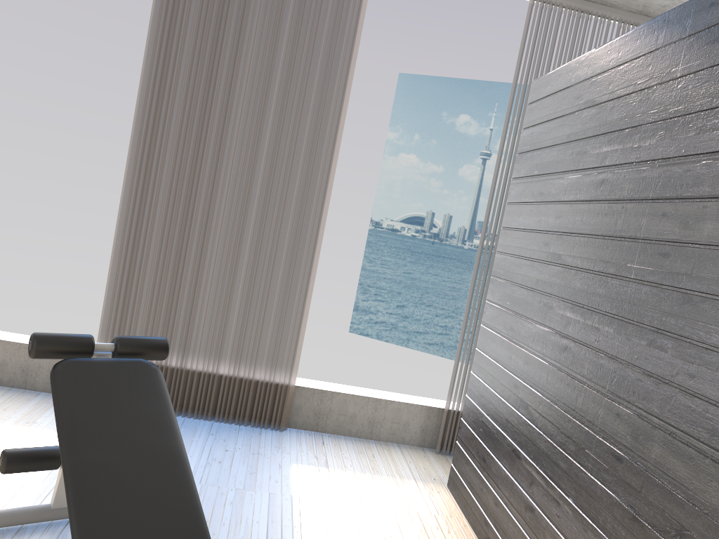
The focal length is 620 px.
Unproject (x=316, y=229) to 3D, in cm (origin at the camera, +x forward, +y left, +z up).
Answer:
(356, 25, 23)

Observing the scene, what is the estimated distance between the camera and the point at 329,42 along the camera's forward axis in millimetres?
3459

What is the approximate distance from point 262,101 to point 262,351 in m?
1.41

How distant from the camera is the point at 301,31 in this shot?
3.42m

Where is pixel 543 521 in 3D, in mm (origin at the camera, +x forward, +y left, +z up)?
(2221, -657, -898)

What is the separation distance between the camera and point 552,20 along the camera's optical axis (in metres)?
3.58

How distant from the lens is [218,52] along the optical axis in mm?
3375

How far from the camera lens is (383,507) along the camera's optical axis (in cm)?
290

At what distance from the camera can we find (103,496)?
1648 millimetres

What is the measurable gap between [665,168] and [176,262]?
8.30 feet

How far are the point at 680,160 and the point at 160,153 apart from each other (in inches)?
102

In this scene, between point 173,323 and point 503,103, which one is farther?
point 503,103

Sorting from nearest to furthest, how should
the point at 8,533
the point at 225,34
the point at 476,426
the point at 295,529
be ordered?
the point at 8,533
the point at 295,529
the point at 476,426
the point at 225,34

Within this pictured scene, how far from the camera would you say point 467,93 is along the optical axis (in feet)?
108

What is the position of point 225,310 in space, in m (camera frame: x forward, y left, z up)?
(3.53, 0.76, -0.23)

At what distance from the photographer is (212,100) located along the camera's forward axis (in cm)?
340

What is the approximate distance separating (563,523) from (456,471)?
114 centimetres

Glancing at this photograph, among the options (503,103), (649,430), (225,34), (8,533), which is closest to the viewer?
(649,430)

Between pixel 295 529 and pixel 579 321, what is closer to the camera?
pixel 579 321

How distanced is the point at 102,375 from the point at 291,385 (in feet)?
5.72

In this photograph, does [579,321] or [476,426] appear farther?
[476,426]

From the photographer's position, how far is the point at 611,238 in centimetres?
212

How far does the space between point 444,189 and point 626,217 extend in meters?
31.7
